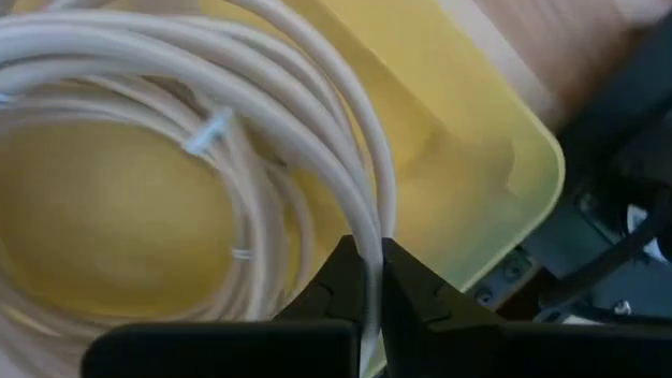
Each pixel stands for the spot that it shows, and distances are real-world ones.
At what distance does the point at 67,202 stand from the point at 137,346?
0.514 feet

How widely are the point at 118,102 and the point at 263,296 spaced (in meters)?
0.077

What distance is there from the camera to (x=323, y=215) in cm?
15.6

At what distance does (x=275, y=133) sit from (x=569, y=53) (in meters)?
0.158

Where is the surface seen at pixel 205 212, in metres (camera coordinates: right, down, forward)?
(-0.061, 0.011, 0.162)

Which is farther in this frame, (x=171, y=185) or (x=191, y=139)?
(x=171, y=185)

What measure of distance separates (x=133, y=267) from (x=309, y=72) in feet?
0.444

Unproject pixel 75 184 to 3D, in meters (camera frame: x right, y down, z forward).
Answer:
(-0.115, -0.002, 0.152)

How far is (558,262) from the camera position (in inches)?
6.78

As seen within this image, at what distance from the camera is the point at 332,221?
15.7cm

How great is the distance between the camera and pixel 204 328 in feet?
0.116

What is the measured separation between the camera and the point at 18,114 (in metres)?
0.112

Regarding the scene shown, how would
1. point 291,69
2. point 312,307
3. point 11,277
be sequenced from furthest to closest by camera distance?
point 11,277
point 291,69
point 312,307

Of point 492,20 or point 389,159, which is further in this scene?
point 492,20

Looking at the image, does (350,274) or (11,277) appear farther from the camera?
(11,277)

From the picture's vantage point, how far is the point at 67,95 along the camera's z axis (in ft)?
0.345

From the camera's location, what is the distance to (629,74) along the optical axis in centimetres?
15.1

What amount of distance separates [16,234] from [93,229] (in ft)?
0.108

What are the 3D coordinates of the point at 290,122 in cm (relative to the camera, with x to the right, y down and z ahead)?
(-1.1, -1.6, 8.4)

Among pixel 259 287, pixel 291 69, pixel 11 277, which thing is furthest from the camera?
pixel 11 277

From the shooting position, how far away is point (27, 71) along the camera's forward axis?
8.5cm

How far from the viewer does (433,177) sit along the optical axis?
176 mm

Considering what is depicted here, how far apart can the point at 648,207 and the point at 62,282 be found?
25.7cm
